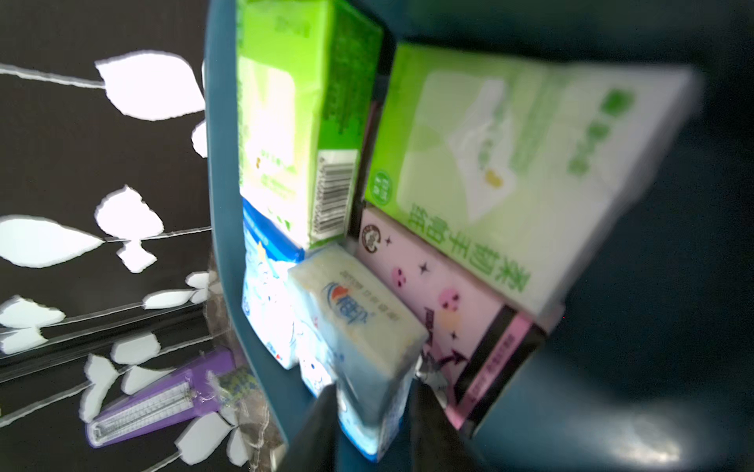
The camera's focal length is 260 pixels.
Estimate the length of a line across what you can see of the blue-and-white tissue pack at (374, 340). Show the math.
Real size ≈ 3.9 cm
Endpoints: (323, 367), (416, 318)
Size in pixels = √((416 - 323)² + (367 - 318)²) = 105 px
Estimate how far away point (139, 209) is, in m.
0.396
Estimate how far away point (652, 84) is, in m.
0.049
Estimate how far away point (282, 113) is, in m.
0.088
